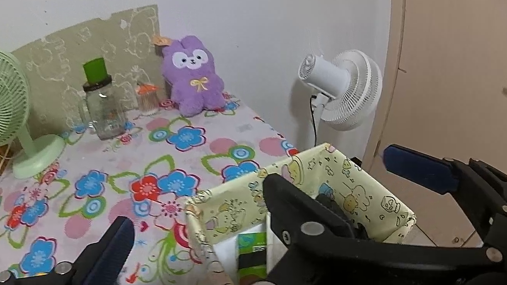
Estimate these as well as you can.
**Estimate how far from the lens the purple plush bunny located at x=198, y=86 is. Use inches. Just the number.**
21.9

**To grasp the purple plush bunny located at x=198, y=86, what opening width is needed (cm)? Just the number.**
11.8

